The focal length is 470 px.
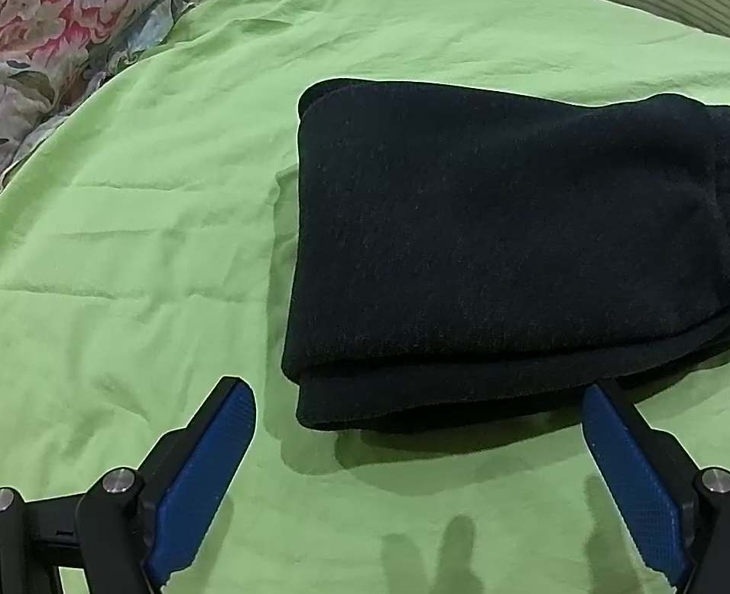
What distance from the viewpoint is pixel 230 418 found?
0.11 m

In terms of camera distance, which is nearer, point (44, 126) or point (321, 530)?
point (321, 530)

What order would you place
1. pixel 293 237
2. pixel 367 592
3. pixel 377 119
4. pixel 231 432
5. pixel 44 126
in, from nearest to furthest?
pixel 231 432 → pixel 367 592 → pixel 377 119 → pixel 293 237 → pixel 44 126

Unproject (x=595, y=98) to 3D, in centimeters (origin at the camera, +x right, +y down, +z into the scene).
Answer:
(17.0, -14.6, 29.9)

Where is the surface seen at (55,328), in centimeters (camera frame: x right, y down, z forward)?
(-16.9, 2.1, 21.8)

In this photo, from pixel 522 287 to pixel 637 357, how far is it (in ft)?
0.19

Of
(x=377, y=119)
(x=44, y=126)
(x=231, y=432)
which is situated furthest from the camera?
(x=44, y=126)

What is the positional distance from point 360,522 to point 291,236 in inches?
5.81

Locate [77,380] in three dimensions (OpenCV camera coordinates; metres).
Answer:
(-0.145, 0.045, 0.204)

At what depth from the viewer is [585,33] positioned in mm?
328

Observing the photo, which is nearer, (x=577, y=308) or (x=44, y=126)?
(x=577, y=308)

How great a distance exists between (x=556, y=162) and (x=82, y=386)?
24.5cm

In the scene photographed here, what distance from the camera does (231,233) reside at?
0.822ft

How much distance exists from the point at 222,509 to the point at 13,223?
0.764 feet

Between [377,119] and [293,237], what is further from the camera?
[293,237]

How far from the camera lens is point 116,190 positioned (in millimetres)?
271

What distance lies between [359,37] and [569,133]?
227mm

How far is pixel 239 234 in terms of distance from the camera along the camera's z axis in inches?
9.84

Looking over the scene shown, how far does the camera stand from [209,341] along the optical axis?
21.7 centimetres

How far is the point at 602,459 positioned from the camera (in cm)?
9.7

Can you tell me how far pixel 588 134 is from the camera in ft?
0.59

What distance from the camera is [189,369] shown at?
0.21m

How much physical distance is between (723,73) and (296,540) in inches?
19.04
